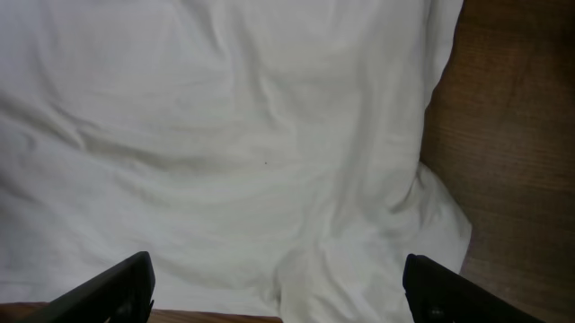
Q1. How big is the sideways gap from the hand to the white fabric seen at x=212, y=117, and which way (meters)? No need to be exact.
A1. 0.06 m left

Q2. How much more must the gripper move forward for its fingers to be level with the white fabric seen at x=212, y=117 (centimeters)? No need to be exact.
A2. 17 cm

